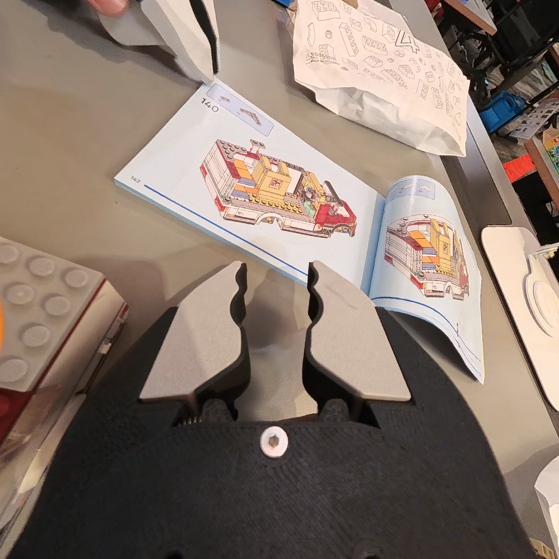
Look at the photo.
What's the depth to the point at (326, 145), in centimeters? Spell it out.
twenty-three centimetres
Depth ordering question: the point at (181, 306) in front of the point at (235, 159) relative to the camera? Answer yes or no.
yes
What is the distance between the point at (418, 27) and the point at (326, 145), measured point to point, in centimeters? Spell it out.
forty-four centimetres
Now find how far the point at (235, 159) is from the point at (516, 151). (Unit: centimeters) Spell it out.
four hundred sixty-six centimetres
